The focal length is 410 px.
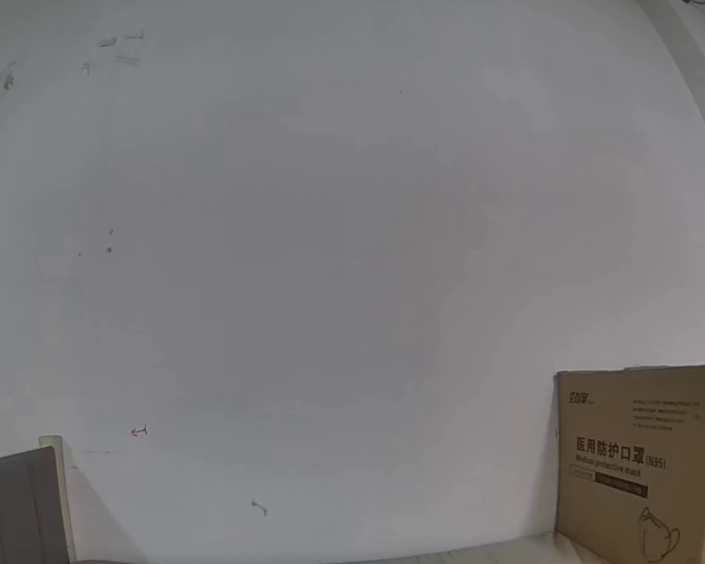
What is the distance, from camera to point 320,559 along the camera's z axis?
0.962 m

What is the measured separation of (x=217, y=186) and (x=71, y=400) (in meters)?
0.779

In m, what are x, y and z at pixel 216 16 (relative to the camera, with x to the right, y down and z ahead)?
(-0.463, -1.070, 1.377)

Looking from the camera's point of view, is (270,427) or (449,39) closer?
(270,427)

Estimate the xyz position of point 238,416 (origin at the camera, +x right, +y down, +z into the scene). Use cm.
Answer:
(-30.3, 36.0, 103.5)

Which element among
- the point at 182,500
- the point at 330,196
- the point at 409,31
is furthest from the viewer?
the point at 409,31

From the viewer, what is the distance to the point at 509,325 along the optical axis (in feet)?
3.970

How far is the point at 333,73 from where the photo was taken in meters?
1.348

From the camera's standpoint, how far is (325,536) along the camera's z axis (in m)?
0.983

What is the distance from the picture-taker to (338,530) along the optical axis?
0.993 metres

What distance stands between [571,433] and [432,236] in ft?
2.357

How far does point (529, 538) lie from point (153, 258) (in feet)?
4.596

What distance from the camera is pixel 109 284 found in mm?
1072

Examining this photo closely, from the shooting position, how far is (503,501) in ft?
3.549

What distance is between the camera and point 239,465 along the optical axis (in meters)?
1.001

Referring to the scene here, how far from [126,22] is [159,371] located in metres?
1.431

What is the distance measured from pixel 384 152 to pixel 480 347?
656mm

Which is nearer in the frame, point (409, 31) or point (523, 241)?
point (523, 241)

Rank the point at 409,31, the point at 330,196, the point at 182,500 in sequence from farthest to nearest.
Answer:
the point at 409,31, the point at 330,196, the point at 182,500

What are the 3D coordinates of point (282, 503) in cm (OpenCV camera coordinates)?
(-17.5, 59.6, 99.1)

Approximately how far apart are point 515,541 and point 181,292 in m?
1.223

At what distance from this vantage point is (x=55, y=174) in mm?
1137
